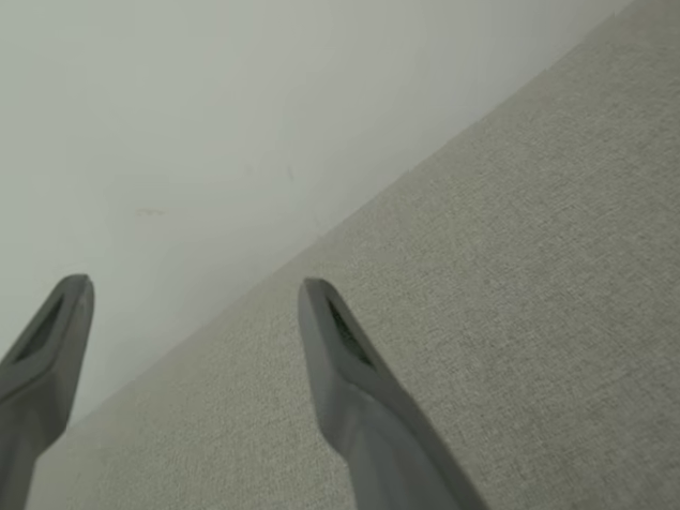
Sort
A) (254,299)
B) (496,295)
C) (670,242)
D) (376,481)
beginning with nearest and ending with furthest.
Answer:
1. (376,481)
2. (670,242)
3. (496,295)
4. (254,299)

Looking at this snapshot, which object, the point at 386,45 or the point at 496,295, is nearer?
the point at 496,295

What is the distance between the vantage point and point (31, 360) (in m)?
0.075

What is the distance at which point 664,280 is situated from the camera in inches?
8.97

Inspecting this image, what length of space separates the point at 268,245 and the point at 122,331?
0.249 m

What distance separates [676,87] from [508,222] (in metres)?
0.101

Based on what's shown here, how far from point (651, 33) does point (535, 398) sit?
0.249 metres

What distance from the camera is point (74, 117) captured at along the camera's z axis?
553 millimetres

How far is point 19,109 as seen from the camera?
53.9 cm

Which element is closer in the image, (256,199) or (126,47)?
(126,47)

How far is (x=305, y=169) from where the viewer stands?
617 millimetres

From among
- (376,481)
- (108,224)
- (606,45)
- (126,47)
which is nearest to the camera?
(376,481)

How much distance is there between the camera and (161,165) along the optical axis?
592mm

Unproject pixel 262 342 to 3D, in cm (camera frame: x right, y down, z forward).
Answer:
(-5.5, 6.2, 37.4)

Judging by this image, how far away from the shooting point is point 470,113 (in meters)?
0.610

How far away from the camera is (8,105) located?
0.534 meters

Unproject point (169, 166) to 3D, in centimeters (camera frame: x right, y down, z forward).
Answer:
(-19.8, -10.6, 59.4)

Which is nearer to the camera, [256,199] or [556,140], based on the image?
[556,140]

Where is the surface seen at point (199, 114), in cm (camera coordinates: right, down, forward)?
(-15.5, -15.9, 57.1)

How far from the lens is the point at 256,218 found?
0.639 metres

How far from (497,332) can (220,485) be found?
0.168 m

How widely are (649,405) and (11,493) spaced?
19.8 centimetres
